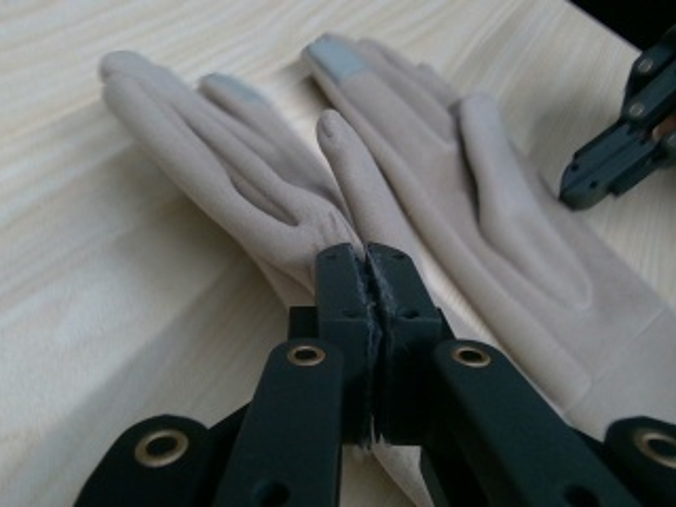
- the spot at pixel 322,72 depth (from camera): 211 millimeters
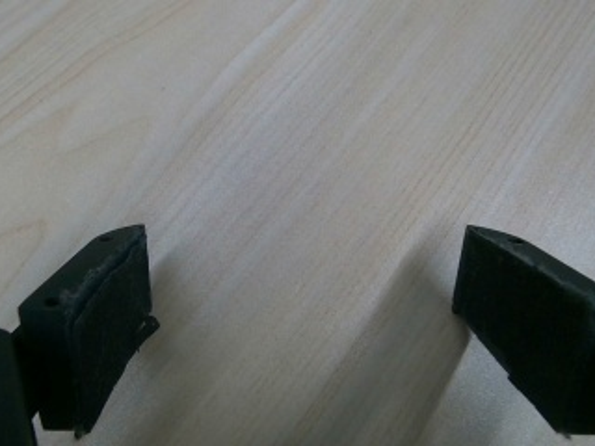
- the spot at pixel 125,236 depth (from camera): 80 millimeters
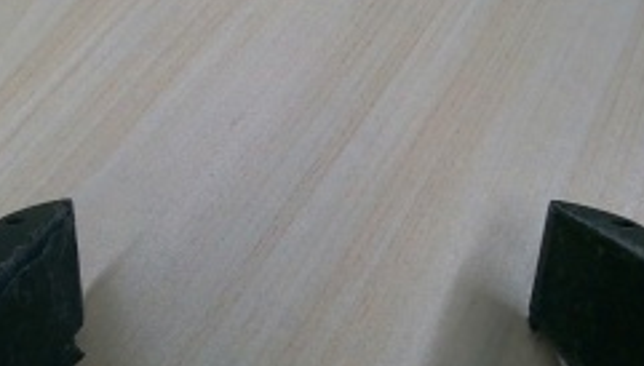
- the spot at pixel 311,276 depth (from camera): 110 millimeters
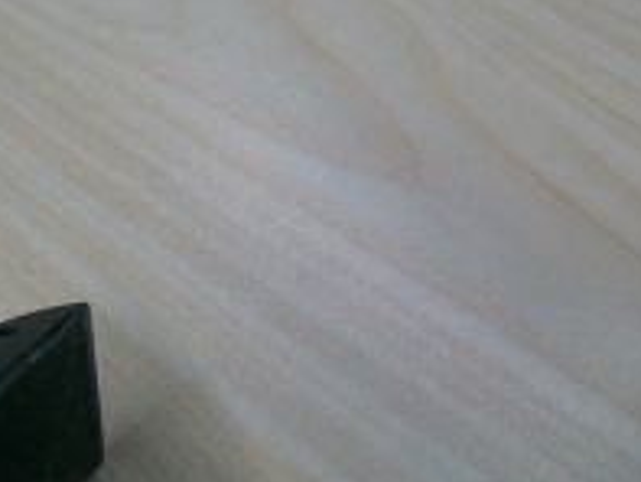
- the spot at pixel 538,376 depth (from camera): 101 millimeters
